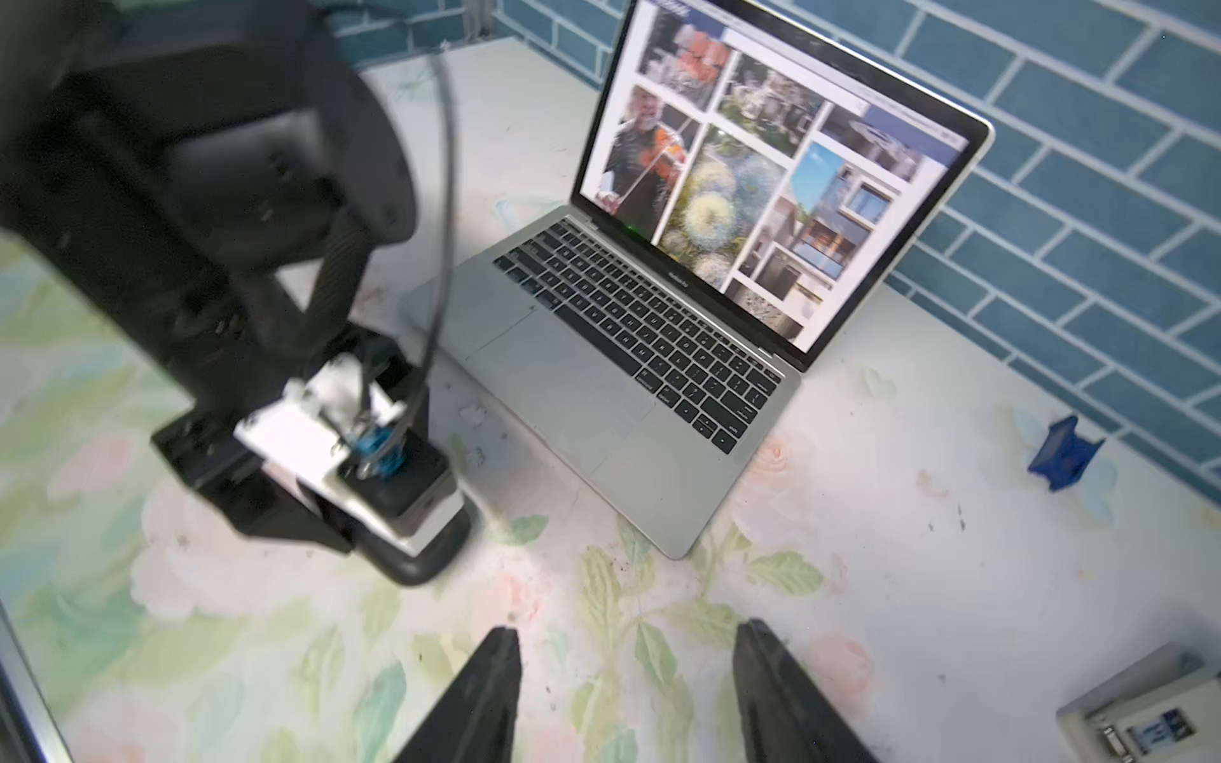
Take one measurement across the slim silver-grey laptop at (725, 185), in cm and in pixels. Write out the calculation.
Physical size ≈ 35.8 cm
Edges: (540, 437), (831, 42)
Size in the image = √((831 − 540)² + (437 − 42)²) = 491 px
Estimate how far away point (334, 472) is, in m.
0.17
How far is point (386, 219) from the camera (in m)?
0.14
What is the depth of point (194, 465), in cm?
18.3
